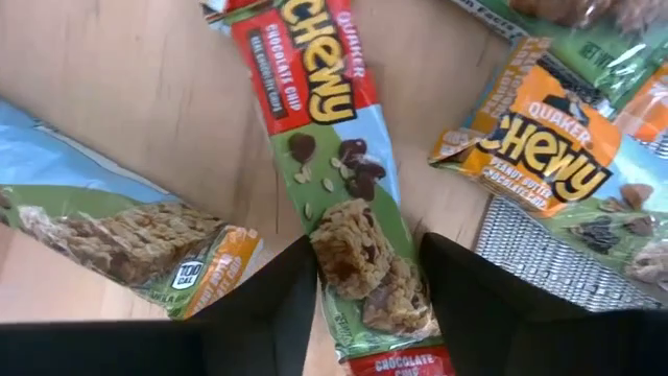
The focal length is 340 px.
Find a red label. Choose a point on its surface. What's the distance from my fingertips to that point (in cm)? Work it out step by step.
Where the fingertips would meet: pixel (372, 246), depth ≈ 10.9 cm
Red label: pixel (300, 46), depth ≈ 8.6 cm
Forward = object depth − fingertip depth = 8.6 − 10.9 = -2.3 cm
Right of the fingertips ≈ -2.1 cm
Down from the fingertips ≈ -5.5 cm
Distance = √(forward² + right² + down²) = √((-2.3)² + (-2.1)² + (-5.5)²) = 6.3 cm
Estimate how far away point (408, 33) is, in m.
0.095
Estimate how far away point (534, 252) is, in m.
0.105
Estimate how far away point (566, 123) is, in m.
0.085
